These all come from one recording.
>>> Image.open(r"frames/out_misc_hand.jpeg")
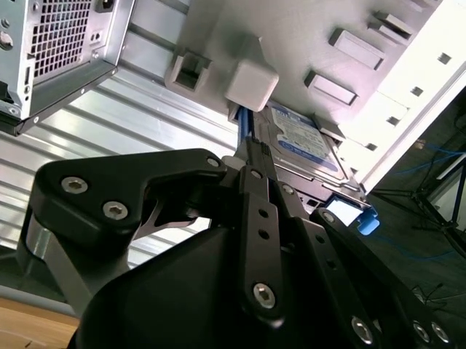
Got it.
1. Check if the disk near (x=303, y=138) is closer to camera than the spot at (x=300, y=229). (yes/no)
no
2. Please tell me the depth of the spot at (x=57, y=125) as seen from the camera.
36 cm
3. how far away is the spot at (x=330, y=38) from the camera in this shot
29 cm
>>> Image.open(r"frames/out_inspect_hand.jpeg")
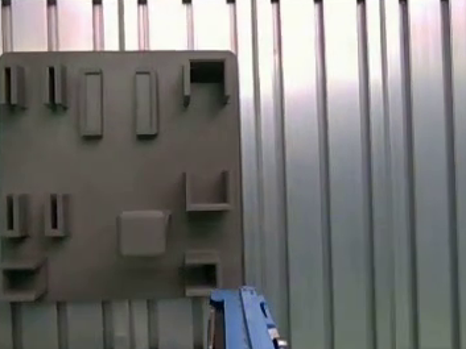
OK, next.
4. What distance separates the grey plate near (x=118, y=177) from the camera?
45 cm
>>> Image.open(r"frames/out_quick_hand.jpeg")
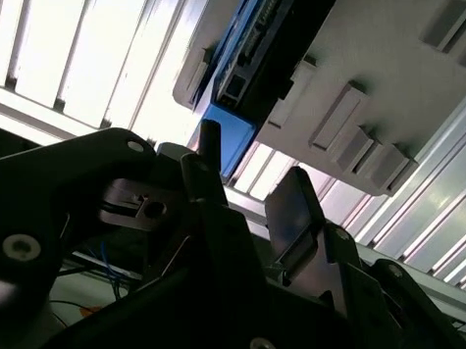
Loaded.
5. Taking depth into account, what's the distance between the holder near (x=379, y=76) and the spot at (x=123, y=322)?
29 cm
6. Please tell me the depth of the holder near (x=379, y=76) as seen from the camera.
30 cm
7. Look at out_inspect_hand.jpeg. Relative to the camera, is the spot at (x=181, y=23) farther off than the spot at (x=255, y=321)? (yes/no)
yes
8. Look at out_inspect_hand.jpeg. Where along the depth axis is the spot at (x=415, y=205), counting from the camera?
48 cm
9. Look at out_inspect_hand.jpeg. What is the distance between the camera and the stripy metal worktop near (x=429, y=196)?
49 cm
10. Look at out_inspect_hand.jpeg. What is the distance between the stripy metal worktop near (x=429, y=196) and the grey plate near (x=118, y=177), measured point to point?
28 cm
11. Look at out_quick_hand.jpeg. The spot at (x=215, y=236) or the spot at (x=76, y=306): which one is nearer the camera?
the spot at (x=215, y=236)
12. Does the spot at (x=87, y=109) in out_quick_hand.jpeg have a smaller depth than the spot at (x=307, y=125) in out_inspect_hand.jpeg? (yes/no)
yes
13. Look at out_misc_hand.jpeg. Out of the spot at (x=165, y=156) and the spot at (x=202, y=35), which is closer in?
the spot at (x=165, y=156)
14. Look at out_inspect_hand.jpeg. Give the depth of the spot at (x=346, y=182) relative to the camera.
48 cm
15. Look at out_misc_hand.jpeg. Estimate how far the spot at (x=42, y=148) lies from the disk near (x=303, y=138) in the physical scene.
34 cm
